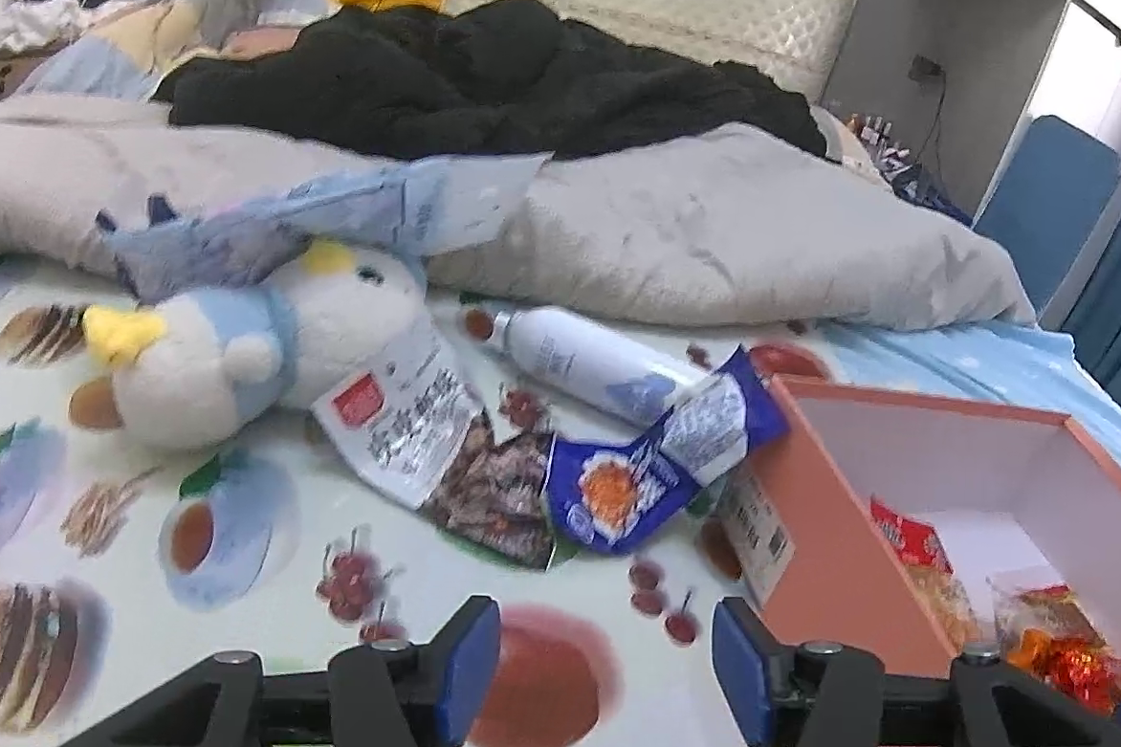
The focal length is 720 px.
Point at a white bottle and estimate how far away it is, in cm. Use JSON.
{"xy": [581, 357], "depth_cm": 53.4}
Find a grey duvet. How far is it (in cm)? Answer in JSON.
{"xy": [705, 238], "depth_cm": 71.4}
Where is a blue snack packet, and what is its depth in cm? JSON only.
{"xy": [632, 481], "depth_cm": 48.0}
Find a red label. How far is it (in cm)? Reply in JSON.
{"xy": [358, 401], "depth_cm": 42.9}
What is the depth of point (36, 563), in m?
0.306
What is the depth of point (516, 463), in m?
0.448
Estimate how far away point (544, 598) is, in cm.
40.6
